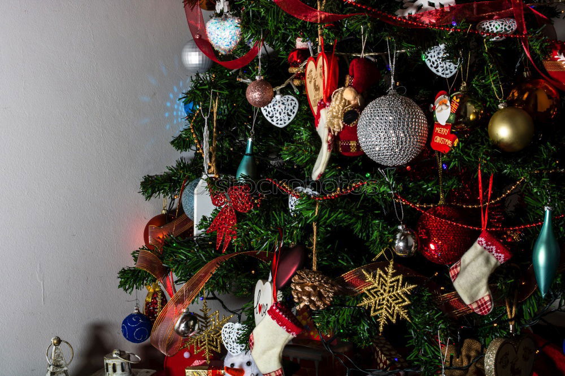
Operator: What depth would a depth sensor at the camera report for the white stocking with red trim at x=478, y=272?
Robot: 107.7 centimeters
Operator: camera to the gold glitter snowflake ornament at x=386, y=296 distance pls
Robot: 111.3 centimeters
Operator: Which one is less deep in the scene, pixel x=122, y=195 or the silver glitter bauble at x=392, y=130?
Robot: The silver glitter bauble at x=392, y=130
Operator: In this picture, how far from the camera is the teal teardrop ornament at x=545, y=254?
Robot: 103.2 centimeters
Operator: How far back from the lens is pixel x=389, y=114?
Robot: 105.4 centimeters
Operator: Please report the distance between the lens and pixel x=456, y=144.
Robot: 107.3 centimeters
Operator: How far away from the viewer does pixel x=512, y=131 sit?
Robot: 102.0 centimeters
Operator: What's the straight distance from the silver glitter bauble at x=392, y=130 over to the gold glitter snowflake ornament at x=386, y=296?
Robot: 24.0 centimeters
